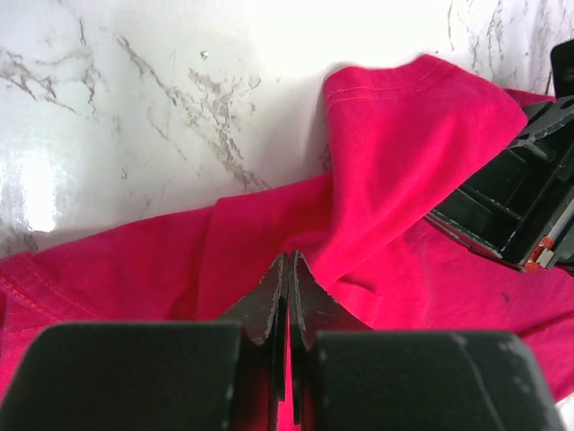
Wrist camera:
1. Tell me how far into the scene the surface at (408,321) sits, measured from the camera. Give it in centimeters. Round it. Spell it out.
twenty-five centimetres
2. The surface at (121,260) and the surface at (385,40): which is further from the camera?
the surface at (385,40)
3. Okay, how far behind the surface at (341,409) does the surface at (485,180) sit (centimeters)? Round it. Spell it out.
seventeen centimetres
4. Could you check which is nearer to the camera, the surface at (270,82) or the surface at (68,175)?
the surface at (68,175)
